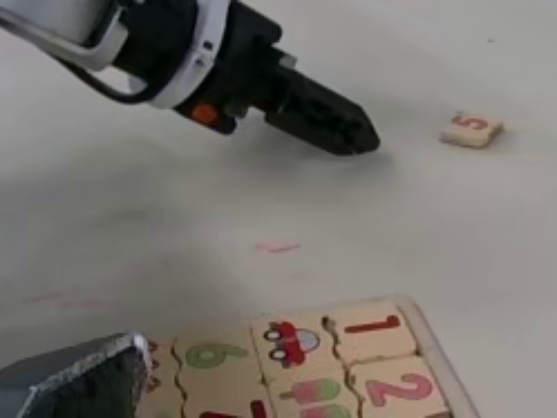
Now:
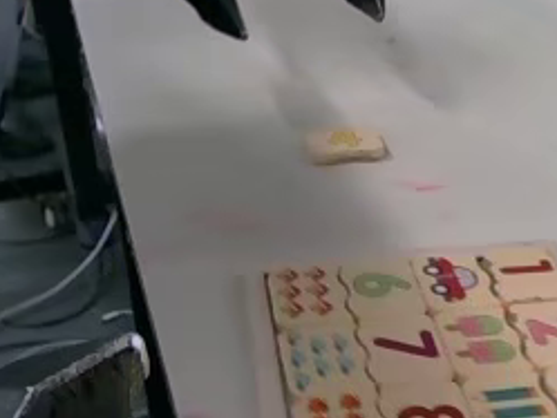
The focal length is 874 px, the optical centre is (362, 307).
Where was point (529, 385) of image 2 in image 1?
out of view
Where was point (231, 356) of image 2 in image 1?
out of view
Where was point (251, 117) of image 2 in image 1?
[108, 188]
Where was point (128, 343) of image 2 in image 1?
on the gripper
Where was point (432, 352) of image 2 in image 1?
out of view
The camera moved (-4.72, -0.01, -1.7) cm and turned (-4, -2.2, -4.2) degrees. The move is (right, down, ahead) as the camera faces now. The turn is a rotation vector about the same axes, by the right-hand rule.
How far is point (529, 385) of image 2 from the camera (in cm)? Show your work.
Match in image 1: out of view, so can't triangulate
Depth ~ 28.6 cm
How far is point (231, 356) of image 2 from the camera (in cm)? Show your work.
Match in image 1: out of view, so can't triangulate
Depth ~ 30.4 cm
